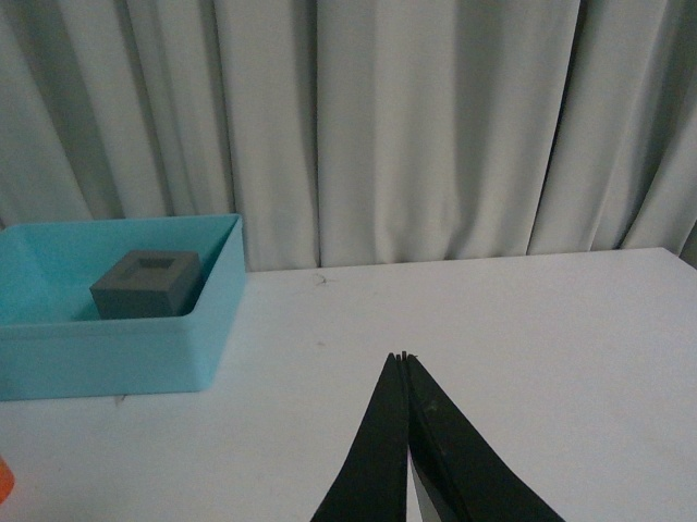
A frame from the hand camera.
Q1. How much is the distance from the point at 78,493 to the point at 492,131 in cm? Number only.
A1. 58.4

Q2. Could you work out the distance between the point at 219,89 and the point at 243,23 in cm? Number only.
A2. 8.6

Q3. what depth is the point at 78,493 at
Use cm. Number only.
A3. 36.2

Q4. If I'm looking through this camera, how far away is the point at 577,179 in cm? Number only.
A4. 60.0

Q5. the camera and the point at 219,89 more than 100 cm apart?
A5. Nope

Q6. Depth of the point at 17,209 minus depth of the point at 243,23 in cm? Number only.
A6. 10.8

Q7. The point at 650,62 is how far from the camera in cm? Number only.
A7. 52.9

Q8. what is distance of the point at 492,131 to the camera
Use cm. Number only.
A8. 55.5

